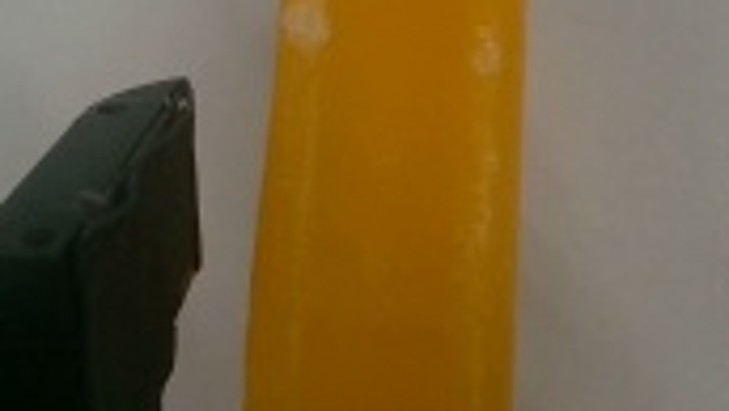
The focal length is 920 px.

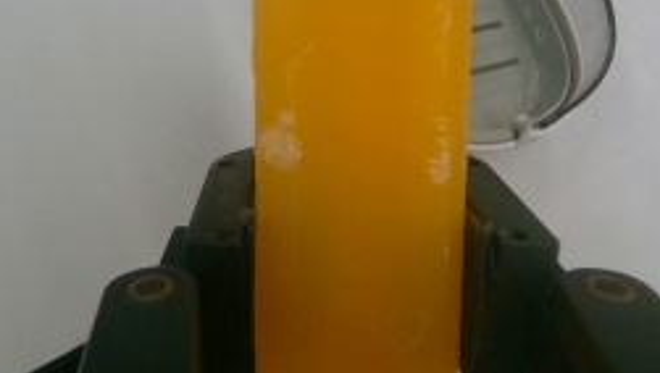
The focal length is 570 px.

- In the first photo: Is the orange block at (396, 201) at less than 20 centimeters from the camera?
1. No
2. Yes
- 2
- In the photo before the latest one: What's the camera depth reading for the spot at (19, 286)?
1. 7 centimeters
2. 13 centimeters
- 1
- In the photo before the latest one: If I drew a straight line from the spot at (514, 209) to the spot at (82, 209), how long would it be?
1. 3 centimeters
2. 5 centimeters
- 2
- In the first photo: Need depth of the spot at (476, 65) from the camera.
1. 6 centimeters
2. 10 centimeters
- 2
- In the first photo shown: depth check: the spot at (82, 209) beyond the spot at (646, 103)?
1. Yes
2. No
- 2
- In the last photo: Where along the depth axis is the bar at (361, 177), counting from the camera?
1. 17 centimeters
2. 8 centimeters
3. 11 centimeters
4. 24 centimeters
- 2
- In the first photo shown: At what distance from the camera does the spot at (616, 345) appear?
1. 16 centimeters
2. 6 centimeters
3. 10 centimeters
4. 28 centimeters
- 1
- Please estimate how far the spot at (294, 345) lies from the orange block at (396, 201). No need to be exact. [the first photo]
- 2 centimeters
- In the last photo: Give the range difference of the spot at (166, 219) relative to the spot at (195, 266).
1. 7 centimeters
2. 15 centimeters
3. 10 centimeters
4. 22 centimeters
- 2
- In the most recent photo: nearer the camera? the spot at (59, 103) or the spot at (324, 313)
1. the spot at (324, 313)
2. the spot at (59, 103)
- 1
